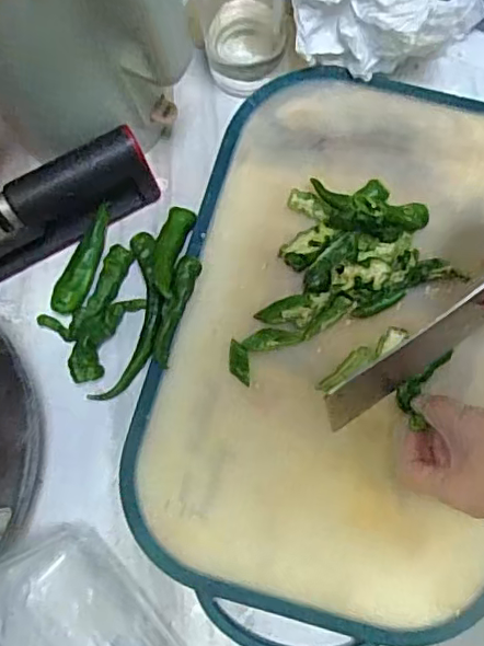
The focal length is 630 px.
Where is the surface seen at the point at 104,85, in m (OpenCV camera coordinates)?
(-0.101, -0.175, 0.477)

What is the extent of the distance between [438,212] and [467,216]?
2.3 cm

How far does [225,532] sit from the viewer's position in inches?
18.51

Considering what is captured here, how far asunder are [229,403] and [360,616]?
0.185m

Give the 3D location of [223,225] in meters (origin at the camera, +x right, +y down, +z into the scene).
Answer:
(-0.014, -0.080, 0.519)

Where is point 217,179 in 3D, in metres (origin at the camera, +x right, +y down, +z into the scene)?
(-0.020, -0.123, 0.542)

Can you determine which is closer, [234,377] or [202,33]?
[234,377]

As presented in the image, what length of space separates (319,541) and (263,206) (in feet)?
0.889

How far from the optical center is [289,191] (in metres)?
0.525

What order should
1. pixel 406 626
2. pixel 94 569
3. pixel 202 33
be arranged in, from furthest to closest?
pixel 202 33
pixel 94 569
pixel 406 626

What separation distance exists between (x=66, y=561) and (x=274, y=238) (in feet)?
0.987

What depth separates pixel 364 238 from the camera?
1.640 feet

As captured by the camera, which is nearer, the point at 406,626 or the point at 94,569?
the point at 406,626

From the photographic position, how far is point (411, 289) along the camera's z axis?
0.491m

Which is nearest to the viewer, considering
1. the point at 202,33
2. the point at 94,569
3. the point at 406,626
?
the point at 406,626

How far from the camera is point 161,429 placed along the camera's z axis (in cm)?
48.6

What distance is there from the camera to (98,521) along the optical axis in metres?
0.498

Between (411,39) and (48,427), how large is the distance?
425 millimetres

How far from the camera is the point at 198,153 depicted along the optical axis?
564 millimetres

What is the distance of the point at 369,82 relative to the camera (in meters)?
0.543

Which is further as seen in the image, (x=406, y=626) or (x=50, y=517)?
(x=50, y=517)

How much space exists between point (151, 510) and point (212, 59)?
0.379 meters

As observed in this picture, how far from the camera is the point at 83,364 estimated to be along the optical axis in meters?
0.501
